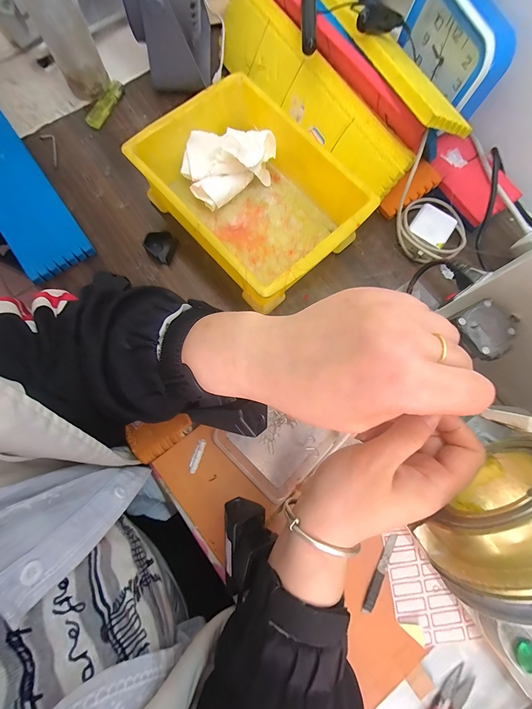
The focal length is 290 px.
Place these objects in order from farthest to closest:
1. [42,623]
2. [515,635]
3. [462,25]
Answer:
[462,25]
[515,635]
[42,623]

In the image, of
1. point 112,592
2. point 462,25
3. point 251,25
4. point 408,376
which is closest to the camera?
point 408,376

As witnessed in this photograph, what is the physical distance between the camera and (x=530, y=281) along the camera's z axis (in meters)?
0.25

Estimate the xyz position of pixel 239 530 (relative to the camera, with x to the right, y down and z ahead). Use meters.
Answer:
(-0.021, 0.142, 0.234)

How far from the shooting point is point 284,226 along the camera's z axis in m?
0.39

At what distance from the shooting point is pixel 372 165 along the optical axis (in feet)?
1.14

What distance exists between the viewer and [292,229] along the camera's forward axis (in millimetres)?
385

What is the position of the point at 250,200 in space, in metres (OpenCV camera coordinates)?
(-0.021, -0.209, 0.392)

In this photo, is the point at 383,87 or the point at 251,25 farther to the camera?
the point at 251,25

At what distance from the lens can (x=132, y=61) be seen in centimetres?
41.9

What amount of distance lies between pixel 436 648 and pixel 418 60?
2.256 feet

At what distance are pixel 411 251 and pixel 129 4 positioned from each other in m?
0.47

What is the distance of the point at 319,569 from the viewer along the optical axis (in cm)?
18.9

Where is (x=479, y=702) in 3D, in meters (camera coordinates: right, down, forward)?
(0.210, 0.341, 0.284)

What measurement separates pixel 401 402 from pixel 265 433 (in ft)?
0.70

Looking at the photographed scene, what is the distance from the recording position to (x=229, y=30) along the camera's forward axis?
414 mm

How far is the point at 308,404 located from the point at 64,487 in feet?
0.68

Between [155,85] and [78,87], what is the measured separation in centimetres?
10.9

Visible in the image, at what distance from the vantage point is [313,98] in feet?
1.19

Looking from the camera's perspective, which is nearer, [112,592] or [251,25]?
[112,592]

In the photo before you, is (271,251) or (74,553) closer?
(74,553)

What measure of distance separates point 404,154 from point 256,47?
0.858 ft

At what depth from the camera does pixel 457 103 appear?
0.34m
